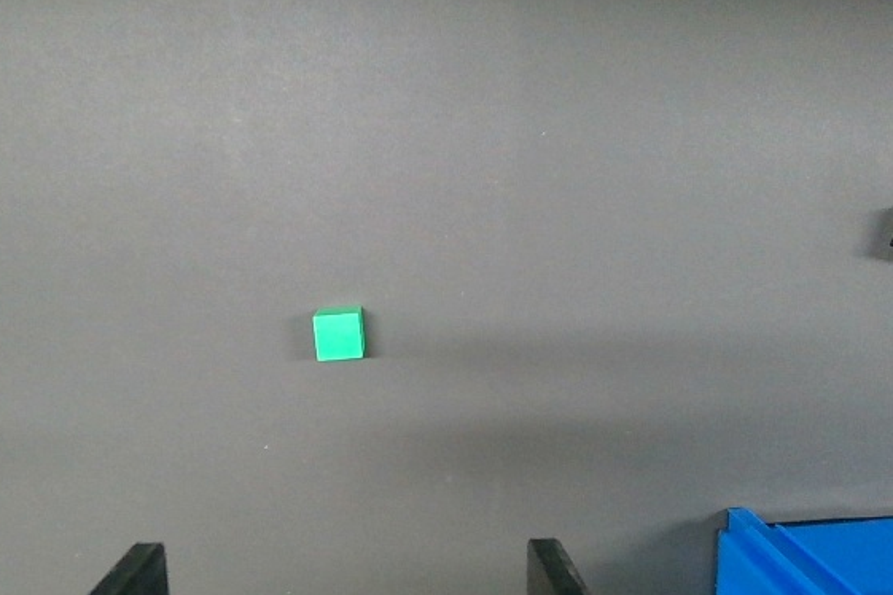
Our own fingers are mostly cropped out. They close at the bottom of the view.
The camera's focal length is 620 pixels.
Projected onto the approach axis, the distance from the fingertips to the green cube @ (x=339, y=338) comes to 12.3 in.
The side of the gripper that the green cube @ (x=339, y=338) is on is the left.
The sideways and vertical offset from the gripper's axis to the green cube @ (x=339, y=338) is 1.1 in left and 1.7 in up.
